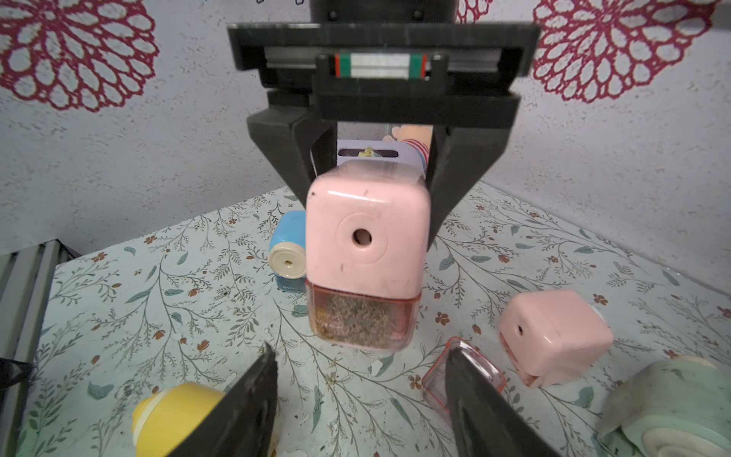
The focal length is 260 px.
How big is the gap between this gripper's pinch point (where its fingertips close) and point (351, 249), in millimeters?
43

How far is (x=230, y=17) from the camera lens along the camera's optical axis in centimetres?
41.9

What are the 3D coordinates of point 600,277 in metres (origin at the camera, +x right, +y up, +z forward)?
(0.336, -0.070, 0.359)

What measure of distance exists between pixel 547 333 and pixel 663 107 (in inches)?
15.22

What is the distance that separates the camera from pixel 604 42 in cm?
37.9

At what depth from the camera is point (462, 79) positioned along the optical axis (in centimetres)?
8.8

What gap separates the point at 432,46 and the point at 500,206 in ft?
1.563

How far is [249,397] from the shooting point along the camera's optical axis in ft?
0.256

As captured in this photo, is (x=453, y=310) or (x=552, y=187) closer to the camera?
(x=453, y=310)

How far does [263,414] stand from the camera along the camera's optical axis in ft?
0.278

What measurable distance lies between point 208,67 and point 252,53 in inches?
17.63

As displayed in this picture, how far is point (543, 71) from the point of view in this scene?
44.7 cm

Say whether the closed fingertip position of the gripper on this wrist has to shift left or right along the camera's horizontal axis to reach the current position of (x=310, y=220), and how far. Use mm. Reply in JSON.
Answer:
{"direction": "left", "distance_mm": 22}

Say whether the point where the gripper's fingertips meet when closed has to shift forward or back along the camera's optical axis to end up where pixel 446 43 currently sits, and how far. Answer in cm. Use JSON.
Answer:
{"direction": "back", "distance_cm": 1.7}

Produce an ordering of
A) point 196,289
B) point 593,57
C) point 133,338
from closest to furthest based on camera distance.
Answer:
point 133,338
point 196,289
point 593,57

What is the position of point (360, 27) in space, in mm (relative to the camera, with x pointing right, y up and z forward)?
(-1, 57, 79)

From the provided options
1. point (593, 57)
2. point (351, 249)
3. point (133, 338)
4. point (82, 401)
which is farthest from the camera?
point (593, 57)

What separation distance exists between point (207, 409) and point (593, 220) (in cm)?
61.2

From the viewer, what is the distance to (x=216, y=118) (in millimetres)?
474

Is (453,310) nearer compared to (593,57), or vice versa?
(453,310)

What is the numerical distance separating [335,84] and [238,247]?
371mm

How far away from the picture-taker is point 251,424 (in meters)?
0.078

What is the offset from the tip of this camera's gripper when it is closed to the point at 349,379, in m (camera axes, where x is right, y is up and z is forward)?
(-0.013, -0.095, 0.162)

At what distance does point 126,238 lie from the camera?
1.537 ft

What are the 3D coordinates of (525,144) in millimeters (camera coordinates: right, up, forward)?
(326, 149, 508)

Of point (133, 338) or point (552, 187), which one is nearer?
point (133, 338)

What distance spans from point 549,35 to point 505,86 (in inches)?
19.37
